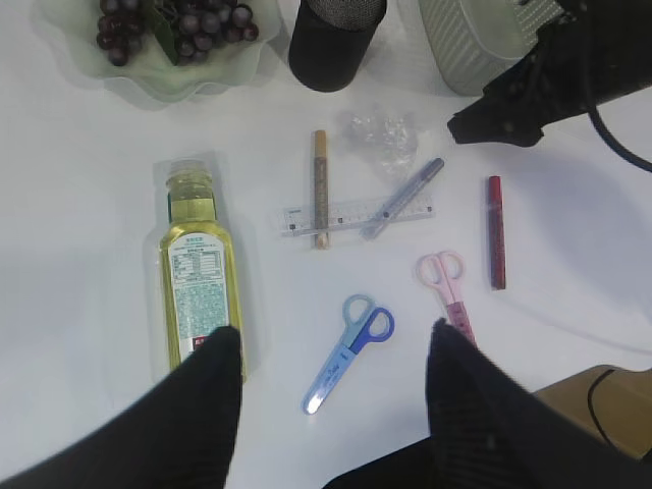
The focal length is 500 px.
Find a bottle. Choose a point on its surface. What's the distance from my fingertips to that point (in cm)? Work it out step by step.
Where the fingertips would meet: at (336, 359), depth ~ 12.0 cm
Bottle: at (199, 264), depth ~ 41.0 cm
Forward = object depth - fingertip depth = 41.0 - 12.0 = 29.0 cm
Right of the fingertips ~ -10.6 cm
Down from the fingertips ~ -0.2 cm
Straight-line distance = sqrt(forward**2 + right**2 + down**2) = sqrt(29.0**2 + (-10.6)**2 + (-0.2)**2) = 30.9 cm
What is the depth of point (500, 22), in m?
0.647
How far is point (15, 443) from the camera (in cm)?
39.9
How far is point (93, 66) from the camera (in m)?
0.466
